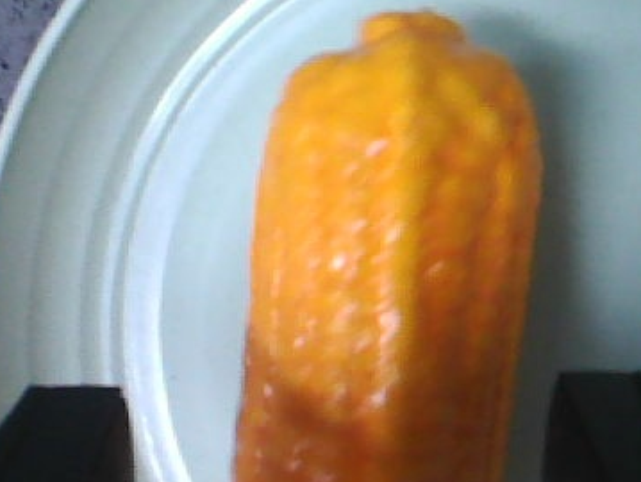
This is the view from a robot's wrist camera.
The spot at (x=557, y=341) appears at a camera distance of 0.16 meters.
Of the spot at (x=152, y=245) and the spot at (x=309, y=74), the one with the larger depth is the spot at (x=152, y=245).
Between the spot at (x=606, y=143) and the spot at (x=172, y=152), the one closer to the camera is the spot at (x=606, y=143).
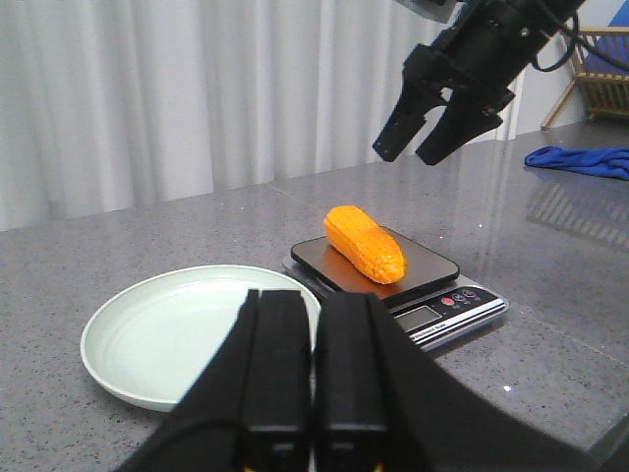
The spot at (x=1, y=69) appears at a camera distance of 0.61 meters.
Of the spot at (x=85, y=322) and the spot at (x=203, y=223), the one with the larger depth is the spot at (x=203, y=223).
Between the spot at (x=528, y=86) and the spot at (x=227, y=139), the one closer to the camera is the spot at (x=227, y=139).
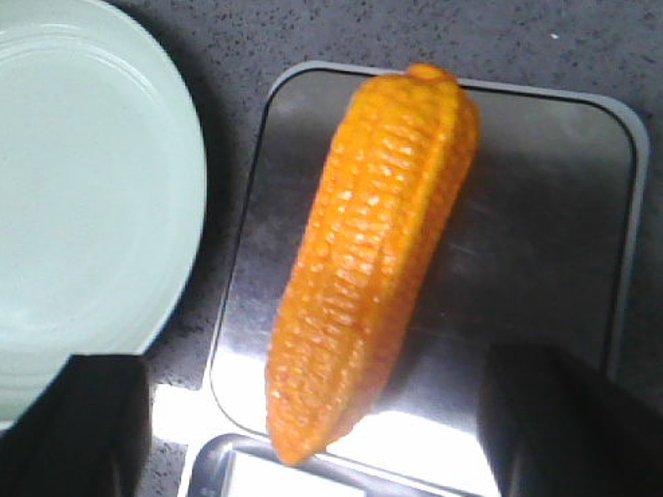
The spot at (x=471, y=187) appears at a camera distance of 0.24 meters.
Of the spot at (x=407, y=168) and the spot at (x=136, y=374), the one with the larger depth is the spot at (x=407, y=168).
